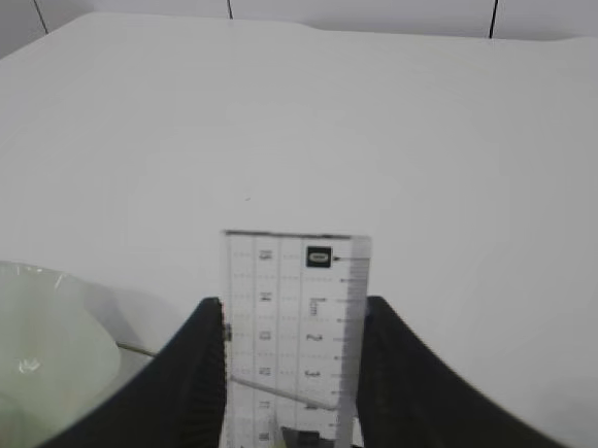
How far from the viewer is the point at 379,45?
2.275 feet

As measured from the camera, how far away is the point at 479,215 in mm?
415

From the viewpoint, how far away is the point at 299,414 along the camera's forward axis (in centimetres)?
12.2

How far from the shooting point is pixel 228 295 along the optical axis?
108 mm

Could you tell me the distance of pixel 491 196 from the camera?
433 mm

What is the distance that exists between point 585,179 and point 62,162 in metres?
0.501

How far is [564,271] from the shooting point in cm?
36.4

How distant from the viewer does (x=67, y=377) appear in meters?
0.306

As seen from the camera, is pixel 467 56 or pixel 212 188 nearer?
pixel 212 188

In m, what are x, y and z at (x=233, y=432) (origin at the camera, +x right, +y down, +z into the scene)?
(-0.017, 0.053, 0.130)

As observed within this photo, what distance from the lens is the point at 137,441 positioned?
0.066 m

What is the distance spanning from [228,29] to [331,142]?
379 mm

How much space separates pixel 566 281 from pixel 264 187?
0.254m

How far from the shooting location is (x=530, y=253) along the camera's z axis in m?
0.379

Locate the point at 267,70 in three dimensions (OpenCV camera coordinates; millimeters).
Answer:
(-41, -203, 660)

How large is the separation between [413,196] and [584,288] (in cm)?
14.7

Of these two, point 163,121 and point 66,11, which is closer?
point 163,121

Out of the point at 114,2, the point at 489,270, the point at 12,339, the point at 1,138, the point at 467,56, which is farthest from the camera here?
the point at 114,2

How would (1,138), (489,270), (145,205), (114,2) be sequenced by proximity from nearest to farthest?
(489,270) → (145,205) → (1,138) → (114,2)

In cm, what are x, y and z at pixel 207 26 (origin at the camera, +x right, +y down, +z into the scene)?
(-14.6, -31.8, 80.3)

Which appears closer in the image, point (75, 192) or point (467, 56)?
point (75, 192)

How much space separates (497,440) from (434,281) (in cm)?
30.7

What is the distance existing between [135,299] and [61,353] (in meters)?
0.071
